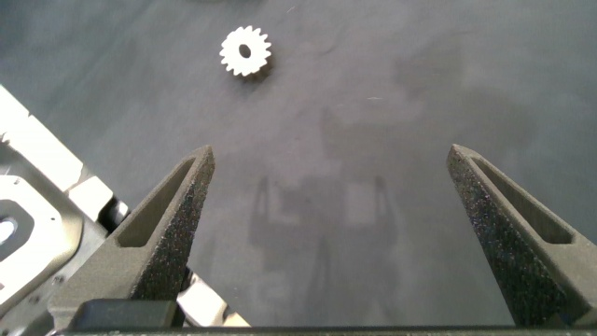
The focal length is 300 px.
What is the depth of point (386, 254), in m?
0.274
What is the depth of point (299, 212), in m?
0.281
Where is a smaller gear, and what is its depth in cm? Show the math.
Location: (245, 52)
Edge pixels: (245, 28), (245, 77)
Apparent span = 77 - 28 = 49 px
Physical span ~ 4.3 cm
Depth = focal length * physical span / apparent span = 300 * 4.3 / 49 = 26.3 cm
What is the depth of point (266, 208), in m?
0.283
